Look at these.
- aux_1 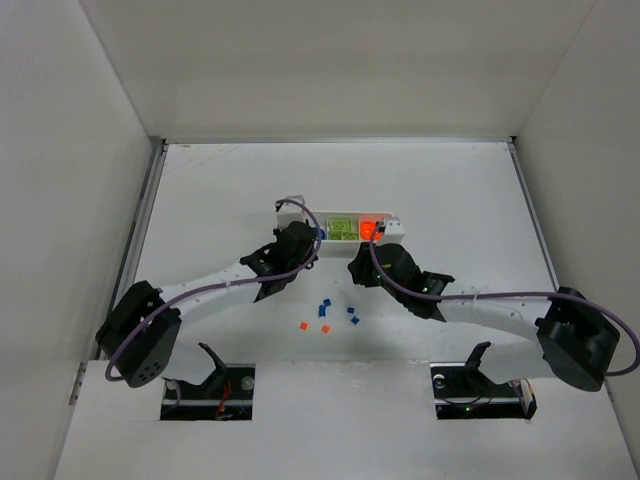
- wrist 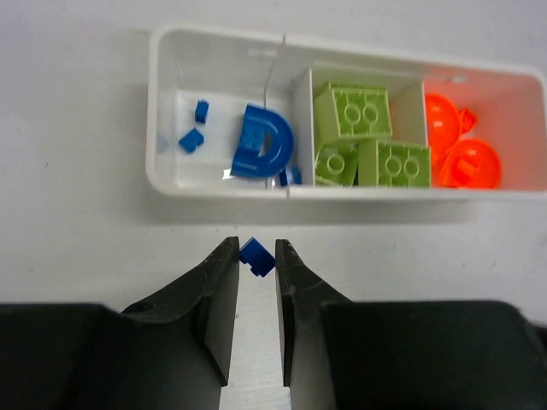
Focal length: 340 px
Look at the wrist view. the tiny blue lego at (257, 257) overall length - 0.02 metres
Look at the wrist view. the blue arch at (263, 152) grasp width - 0.04 metres
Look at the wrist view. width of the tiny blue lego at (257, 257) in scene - 0.01 metres
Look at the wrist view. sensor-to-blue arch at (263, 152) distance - 0.24 metres
